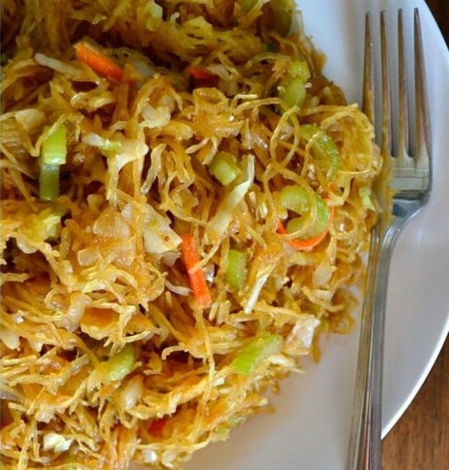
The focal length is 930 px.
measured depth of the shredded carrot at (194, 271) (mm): 272
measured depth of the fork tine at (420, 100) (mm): 290
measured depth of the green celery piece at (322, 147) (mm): 279
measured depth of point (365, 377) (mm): 289
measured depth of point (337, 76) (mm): 300
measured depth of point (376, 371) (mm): 288
